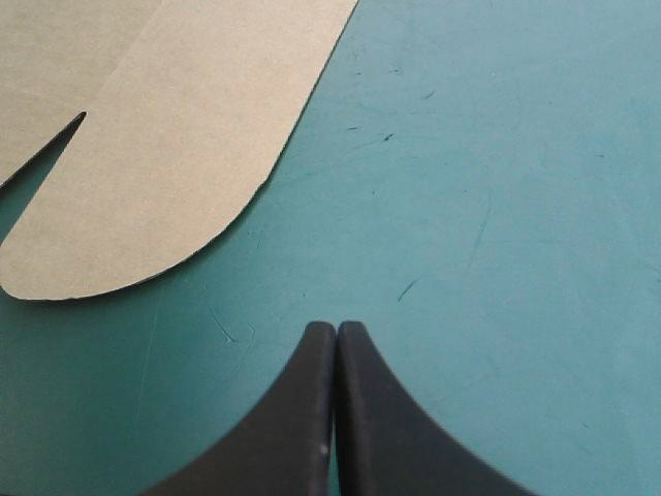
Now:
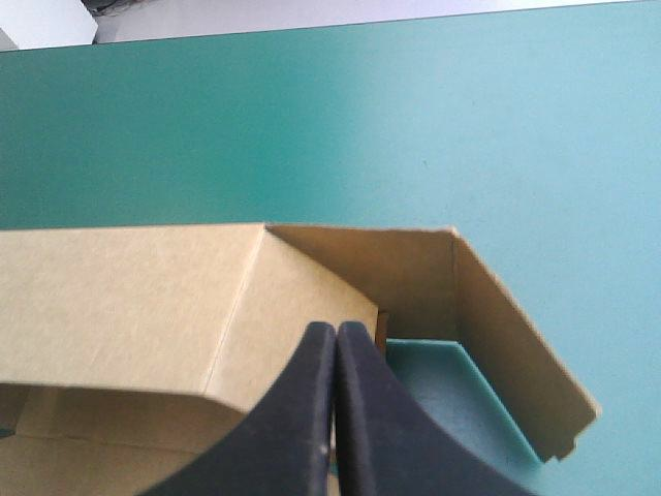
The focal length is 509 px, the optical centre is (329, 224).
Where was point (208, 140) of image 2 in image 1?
out of view
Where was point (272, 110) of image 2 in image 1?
out of view
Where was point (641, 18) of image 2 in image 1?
out of view
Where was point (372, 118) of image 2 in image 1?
out of view
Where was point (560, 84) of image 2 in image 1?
out of view
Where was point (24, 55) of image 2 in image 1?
out of view
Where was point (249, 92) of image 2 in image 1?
out of view
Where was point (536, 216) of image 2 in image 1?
out of view
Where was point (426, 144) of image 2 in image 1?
out of view
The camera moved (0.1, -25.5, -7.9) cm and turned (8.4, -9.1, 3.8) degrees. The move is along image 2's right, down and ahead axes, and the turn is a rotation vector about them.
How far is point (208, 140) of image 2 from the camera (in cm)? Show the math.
In image 1: out of view, so can't triangulate
Depth ≈ 58.8 cm
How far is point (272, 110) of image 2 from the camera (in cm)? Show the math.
In image 1: out of view, so can't triangulate
Depth ≈ 59.3 cm
